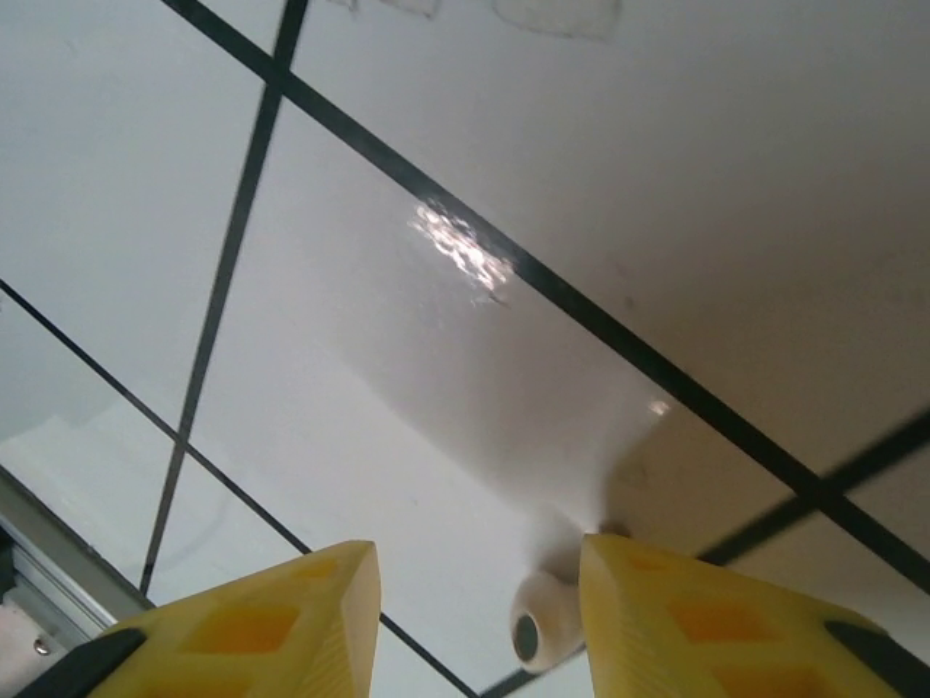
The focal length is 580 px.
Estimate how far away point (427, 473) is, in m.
0.111
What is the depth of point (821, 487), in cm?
7.8
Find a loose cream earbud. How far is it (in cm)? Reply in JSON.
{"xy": [541, 628], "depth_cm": 10.3}
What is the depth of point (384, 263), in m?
0.094
